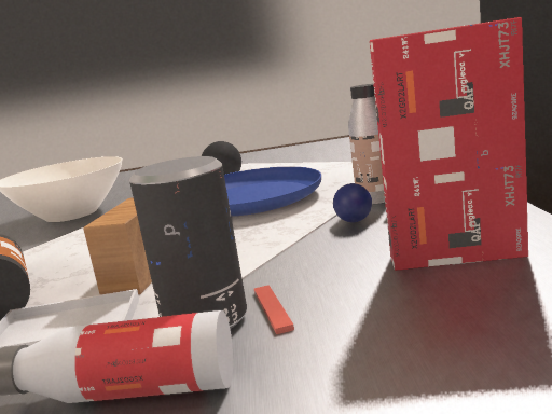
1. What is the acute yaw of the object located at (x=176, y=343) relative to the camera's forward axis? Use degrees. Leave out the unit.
84
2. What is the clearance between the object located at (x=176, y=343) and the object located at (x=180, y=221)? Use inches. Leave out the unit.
1.1
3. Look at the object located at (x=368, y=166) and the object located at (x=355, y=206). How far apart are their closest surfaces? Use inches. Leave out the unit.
1.5
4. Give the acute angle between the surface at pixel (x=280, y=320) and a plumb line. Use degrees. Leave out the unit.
90
